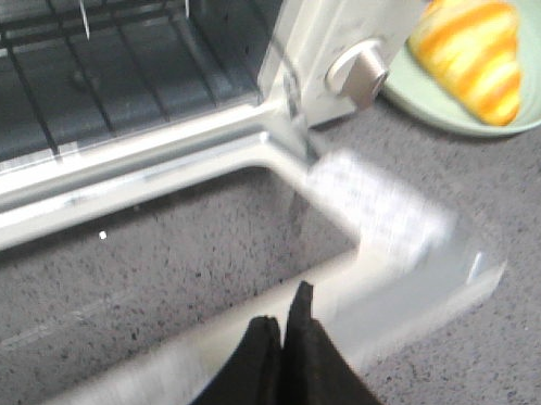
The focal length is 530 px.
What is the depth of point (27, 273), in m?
0.275
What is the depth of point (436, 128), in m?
0.397
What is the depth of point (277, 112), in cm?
30.3
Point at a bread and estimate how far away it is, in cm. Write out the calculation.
Location: (462, 40)
Opposite edges: (420, 62), (517, 62)
Size in pixels = 517 - 420 = 97 px
Real size: about 6.8 cm
Distance from the camera = focal length * real size / size in pixels = 530 * 6.8 / 97 = 37.2 cm
